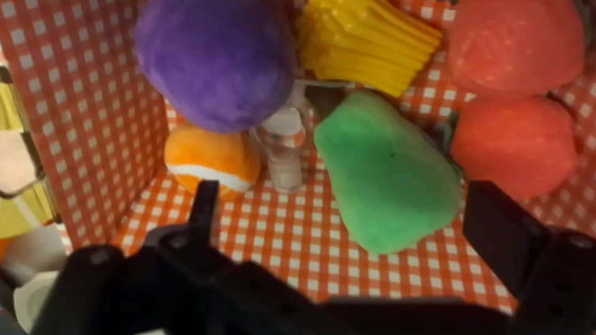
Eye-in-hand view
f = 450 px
> To move the view from the tapering green plush toy @ (388, 176) over to the orange-and-white plush toy @ (211, 160), should the camera pan right or left?
Left
> If I'm facing the camera, should I look to my left or right of the tapering green plush toy @ (388, 176) to find the orange-and-white plush toy @ (211, 160)?
Right
> When rendering a z-buffer whose values increase with distance from the camera, which has the larger value, the orange-and-white plush toy @ (211, 160) or the round purple plush toy @ (218, 49)?
The orange-and-white plush toy
> Reading the photo as a north-up map, which of the round purple plush toy @ (218, 49) or the tapering green plush toy @ (388, 176) would you reach first when walking in from its southern edge?
The tapering green plush toy
